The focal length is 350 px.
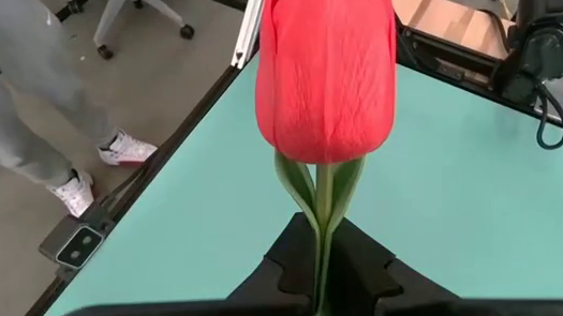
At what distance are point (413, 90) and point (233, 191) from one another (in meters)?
0.291

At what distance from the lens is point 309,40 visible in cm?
7.9

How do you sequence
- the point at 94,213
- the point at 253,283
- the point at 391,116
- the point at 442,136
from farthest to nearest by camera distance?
the point at 442,136 > the point at 94,213 > the point at 391,116 > the point at 253,283

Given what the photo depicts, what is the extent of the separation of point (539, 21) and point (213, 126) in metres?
0.397

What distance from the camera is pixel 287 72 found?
8.1cm

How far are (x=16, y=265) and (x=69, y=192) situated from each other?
347 millimetres

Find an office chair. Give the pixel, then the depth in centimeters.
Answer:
(137, 2), 192.2 centimeters

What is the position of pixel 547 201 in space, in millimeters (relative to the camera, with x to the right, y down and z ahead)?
(325, 54, 407)

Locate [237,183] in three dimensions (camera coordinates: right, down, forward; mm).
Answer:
(-55, 33, 441)

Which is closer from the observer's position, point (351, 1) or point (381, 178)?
point (351, 1)

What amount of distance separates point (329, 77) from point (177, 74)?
5.577 ft

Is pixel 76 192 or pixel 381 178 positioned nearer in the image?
pixel 381 178

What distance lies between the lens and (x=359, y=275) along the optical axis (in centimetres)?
6.7

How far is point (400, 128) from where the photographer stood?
0.467 metres

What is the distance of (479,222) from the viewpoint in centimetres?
40.1

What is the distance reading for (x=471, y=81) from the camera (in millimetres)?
490

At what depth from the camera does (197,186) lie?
1.445 feet

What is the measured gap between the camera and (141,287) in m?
0.384
